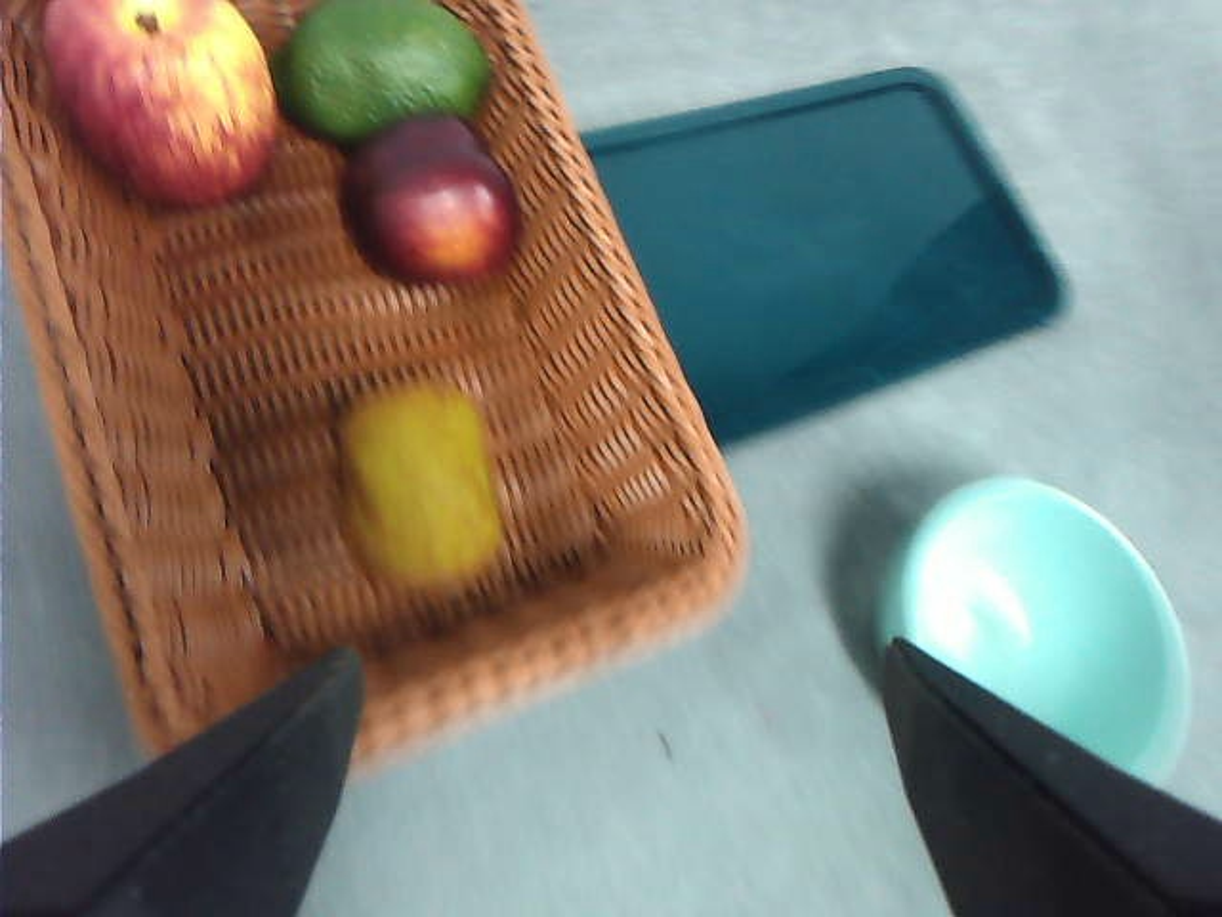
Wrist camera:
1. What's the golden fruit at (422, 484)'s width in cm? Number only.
5.0
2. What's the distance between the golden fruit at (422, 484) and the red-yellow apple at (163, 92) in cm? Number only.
15.4
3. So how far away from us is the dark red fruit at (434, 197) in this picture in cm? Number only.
31.0
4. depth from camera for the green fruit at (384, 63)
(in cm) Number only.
32.7
